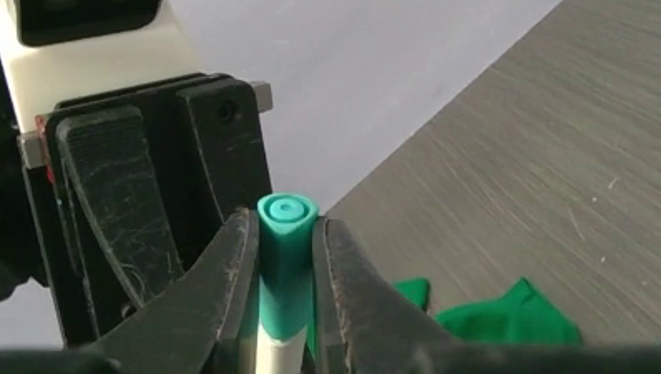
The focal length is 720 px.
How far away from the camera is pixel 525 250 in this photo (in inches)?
21.02

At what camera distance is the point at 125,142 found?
193 mm

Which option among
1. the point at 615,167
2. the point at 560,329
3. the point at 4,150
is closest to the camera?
the point at 4,150

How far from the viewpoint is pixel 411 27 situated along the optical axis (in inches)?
29.69

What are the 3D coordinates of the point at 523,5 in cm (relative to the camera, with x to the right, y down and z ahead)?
(20.9, -19.6, 77.6)

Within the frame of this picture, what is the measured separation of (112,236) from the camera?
18.8 cm

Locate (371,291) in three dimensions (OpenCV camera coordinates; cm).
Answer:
(0.6, 1.4, 10.1)

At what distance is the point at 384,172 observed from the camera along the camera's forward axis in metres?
0.730

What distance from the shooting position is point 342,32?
73.8cm

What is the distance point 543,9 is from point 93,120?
686mm

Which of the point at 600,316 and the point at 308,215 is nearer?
the point at 308,215

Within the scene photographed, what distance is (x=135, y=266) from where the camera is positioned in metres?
0.189

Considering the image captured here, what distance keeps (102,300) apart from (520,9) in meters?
0.672

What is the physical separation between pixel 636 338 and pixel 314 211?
0.352 metres

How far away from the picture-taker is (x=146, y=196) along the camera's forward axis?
19.4 cm

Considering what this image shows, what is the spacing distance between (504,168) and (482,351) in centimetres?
59.3

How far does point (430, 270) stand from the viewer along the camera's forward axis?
1.929 ft

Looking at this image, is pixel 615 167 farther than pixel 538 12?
No

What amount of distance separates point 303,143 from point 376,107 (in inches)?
3.50

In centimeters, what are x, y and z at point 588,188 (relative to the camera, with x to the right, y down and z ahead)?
(18.8, 0.1, 53.2)

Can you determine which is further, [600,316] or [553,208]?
[553,208]

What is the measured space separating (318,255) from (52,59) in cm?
12.4

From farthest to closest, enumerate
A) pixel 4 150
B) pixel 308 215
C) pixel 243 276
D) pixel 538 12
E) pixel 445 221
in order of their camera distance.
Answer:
pixel 538 12
pixel 445 221
pixel 4 150
pixel 308 215
pixel 243 276
